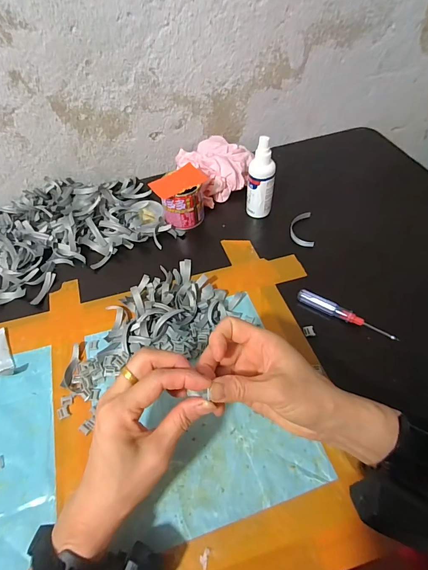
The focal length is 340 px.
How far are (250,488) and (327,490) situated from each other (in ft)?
0.233

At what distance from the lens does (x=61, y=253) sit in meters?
0.503

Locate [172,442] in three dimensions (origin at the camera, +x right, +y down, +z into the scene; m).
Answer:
(-0.034, 0.120, 0.262)

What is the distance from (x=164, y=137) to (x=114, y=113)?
94mm

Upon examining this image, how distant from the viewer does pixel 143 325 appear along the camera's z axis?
1.356 feet

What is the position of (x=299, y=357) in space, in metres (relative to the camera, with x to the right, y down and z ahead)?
(0.073, 0.063, 0.304)

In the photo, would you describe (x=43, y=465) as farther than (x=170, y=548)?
Yes

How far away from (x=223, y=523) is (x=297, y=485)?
7.7cm

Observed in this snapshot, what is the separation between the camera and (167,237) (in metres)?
0.555

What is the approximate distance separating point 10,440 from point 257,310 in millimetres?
319

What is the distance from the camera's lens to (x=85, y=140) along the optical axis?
54.3cm

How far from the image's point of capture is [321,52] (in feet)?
1.859

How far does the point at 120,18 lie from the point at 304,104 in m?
0.356

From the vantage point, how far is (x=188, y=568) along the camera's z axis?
0.293m

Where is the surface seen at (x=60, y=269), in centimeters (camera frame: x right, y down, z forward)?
(-23.6, -2.5, 49.4)

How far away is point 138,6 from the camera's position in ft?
1.413

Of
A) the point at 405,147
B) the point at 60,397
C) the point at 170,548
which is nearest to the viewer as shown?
the point at 170,548

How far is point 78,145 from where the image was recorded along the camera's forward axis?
1.783 feet

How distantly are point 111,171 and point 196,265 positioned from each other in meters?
0.237

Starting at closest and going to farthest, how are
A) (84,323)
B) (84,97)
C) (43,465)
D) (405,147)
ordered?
(43,465) < (84,323) < (84,97) < (405,147)

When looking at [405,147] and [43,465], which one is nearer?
[43,465]

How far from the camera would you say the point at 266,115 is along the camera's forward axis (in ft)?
2.036

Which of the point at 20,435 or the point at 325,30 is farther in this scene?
the point at 325,30
